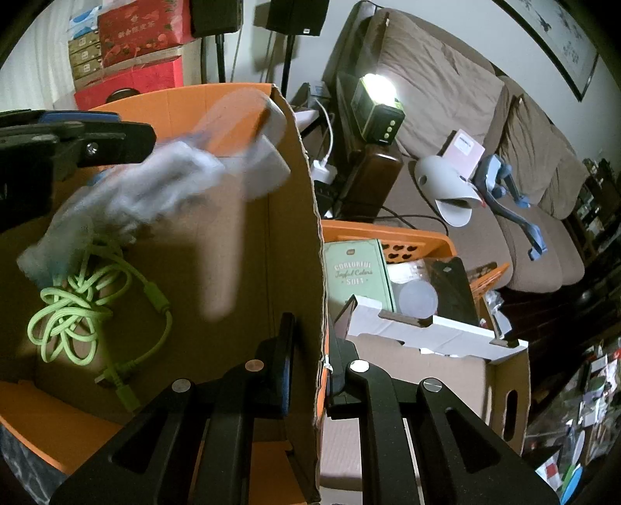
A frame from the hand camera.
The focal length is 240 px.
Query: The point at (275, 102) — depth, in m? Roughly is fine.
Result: Looks like 0.19 m.
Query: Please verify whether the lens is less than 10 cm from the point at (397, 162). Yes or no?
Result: no
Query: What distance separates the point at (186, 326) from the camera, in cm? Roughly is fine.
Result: It's roughly 15 cm from the lens.
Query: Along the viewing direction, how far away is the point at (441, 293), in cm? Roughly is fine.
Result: 29 cm.
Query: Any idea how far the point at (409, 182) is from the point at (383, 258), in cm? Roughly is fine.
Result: Around 41 cm.
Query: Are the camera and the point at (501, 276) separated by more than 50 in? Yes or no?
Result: no
